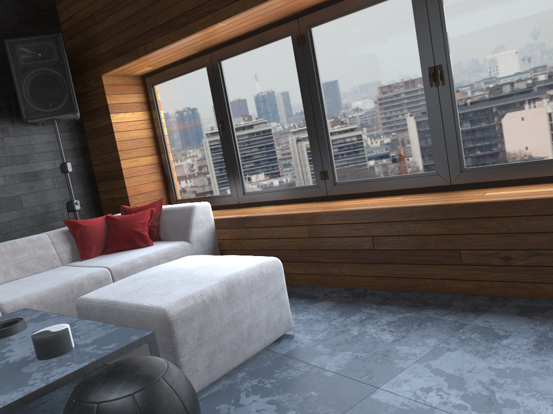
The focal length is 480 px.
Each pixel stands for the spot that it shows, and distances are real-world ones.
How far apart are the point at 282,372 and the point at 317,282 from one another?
1.24 m

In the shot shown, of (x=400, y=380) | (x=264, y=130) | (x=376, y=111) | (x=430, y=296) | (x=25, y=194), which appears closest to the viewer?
(x=400, y=380)

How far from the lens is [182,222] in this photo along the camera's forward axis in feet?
12.3

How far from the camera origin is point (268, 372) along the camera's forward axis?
2207mm

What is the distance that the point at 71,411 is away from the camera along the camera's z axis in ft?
4.26

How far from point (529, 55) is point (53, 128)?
4.04 metres

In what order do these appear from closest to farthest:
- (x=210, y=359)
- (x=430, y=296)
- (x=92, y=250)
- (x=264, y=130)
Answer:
(x=210, y=359), (x=430, y=296), (x=92, y=250), (x=264, y=130)

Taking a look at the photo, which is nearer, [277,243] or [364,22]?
[364,22]

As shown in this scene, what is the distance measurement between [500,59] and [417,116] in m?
0.59

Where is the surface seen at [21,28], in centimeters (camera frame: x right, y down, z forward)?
(-235, -164, 442)

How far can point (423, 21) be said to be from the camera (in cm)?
299

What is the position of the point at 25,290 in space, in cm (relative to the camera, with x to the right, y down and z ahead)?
(-151, 51, 288)

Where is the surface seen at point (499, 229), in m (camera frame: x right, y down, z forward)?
(1.18, 0.12, 2.53)

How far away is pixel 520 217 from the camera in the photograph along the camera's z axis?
96.6 inches

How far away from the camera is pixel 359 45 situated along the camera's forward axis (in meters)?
3.31

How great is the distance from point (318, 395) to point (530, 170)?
1.85m

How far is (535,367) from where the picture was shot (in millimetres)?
1846

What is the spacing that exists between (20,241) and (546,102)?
3.55 meters

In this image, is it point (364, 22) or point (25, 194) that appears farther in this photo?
point (25, 194)

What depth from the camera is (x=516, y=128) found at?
111 inches

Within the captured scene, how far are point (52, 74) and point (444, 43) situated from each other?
3.18 m

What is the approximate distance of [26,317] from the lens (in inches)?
89.5

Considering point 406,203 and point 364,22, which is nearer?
point 406,203
